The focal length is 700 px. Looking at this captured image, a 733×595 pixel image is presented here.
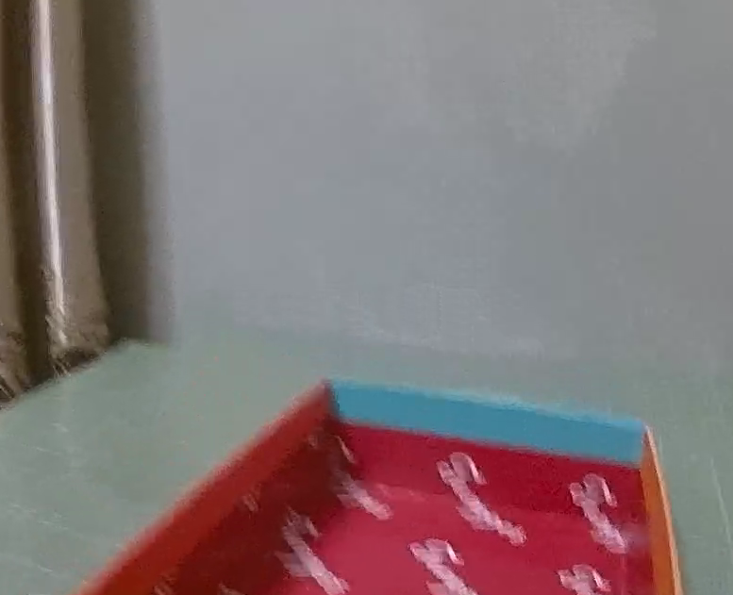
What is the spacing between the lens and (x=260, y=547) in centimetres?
28.3

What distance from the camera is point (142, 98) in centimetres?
65.3

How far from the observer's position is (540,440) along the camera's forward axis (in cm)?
33.1

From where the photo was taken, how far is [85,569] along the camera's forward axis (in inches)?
10.92

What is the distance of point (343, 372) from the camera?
1.890ft

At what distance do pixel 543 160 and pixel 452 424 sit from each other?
0.904 feet

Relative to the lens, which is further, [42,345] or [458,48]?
[42,345]

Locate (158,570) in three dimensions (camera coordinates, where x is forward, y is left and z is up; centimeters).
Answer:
(20.9, 6.7, -8.7)

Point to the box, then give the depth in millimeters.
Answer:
(488, 421), 339 millimeters

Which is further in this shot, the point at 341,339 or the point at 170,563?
the point at 341,339

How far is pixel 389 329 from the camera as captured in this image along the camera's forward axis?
607mm

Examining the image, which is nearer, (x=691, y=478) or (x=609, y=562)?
(x=609, y=562)

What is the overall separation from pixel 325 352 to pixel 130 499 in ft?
0.98

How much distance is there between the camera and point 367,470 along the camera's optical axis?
1.178 feet

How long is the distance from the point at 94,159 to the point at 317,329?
29.6cm

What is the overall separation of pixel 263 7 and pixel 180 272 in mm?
269

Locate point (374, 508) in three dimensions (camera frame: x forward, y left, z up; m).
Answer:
(0.341, -0.005, -0.105)

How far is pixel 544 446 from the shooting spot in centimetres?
33.1
